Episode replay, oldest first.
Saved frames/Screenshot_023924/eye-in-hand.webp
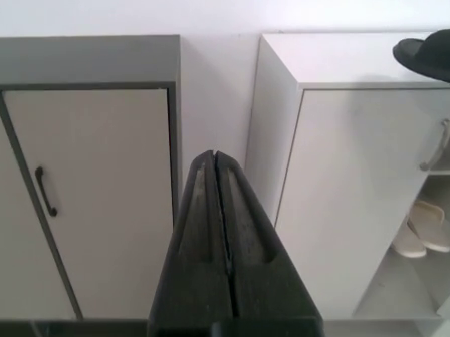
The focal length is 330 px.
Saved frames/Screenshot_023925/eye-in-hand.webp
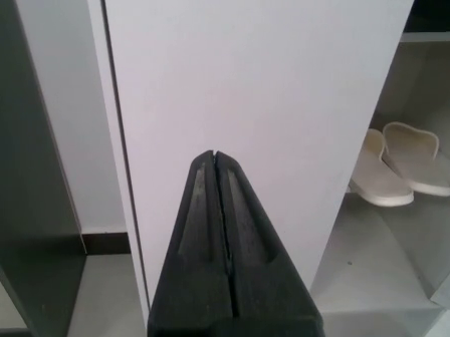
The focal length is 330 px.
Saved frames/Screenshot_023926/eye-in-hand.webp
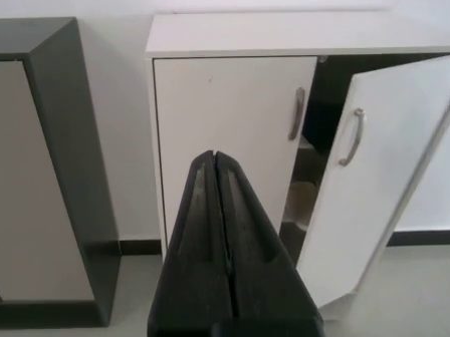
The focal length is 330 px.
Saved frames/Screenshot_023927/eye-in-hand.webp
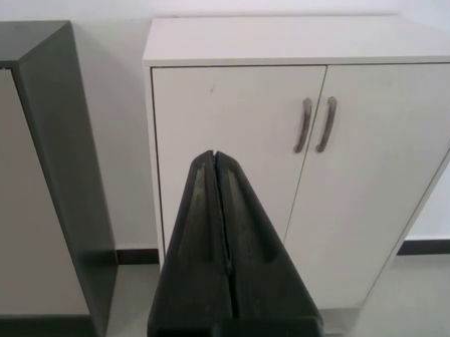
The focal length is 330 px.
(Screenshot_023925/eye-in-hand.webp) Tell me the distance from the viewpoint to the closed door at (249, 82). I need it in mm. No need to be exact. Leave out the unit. 301
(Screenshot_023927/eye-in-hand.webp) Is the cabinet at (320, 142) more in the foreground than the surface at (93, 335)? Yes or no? yes
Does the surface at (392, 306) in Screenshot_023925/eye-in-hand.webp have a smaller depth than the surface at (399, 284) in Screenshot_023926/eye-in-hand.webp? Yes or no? yes
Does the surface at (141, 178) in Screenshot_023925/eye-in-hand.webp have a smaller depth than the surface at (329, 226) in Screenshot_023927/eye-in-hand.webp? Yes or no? yes
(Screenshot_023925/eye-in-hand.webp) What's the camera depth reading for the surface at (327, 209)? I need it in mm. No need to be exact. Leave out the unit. 404
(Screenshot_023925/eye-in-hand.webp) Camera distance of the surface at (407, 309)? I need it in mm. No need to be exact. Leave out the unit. 579
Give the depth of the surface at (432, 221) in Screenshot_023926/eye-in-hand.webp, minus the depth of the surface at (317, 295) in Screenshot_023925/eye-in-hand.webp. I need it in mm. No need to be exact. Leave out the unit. 633
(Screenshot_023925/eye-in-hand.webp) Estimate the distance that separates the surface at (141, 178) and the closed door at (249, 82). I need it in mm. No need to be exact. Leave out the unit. 145
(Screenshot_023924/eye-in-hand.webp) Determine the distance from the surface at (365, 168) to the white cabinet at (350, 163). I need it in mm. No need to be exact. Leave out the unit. 32
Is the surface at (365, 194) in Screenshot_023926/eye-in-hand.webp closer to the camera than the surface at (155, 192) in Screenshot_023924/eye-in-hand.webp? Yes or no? no
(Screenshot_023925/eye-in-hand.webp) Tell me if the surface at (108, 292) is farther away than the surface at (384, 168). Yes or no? yes
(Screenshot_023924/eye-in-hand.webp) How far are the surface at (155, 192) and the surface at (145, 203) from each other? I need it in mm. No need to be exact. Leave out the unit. 29
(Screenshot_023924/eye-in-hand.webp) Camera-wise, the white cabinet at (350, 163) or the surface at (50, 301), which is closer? white cabinet at (350, 163)
